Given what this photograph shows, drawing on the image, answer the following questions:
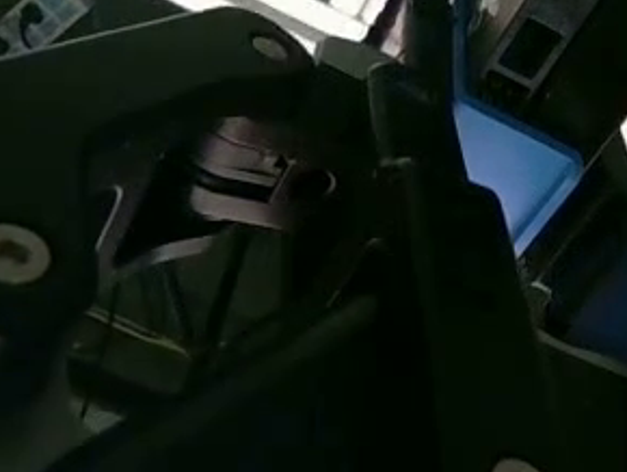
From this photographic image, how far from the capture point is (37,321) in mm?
67

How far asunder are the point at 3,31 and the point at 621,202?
1392 millimetres

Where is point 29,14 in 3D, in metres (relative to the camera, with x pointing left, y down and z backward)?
(0.432, -0.342, -1.356)

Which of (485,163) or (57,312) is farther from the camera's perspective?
(485,163)

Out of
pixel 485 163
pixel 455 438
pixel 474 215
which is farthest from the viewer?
pixel 485 163

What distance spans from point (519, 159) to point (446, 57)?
0.02m

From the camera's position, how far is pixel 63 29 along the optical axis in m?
1.36

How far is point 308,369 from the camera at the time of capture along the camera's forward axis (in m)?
0.08

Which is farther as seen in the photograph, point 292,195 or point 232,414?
point 292,195

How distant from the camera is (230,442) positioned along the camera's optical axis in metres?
0.07

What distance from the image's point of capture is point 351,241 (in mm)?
94

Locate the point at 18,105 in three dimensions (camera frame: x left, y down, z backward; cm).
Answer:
(2.7, -1.2, -8.3)

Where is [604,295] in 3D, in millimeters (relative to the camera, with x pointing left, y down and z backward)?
(-41, 9, -119)

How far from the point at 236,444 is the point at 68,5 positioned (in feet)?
4.50

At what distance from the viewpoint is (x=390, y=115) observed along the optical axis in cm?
10.5

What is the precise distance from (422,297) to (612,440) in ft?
0.08

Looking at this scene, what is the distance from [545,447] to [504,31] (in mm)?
58

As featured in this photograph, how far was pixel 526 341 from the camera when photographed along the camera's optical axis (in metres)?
0.08

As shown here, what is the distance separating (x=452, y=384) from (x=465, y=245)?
0.063 ft

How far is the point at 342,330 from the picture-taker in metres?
0.08

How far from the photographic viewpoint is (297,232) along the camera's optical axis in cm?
11.1

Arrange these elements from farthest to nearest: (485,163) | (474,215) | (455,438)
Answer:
(485,163), (474,215), (455,438)
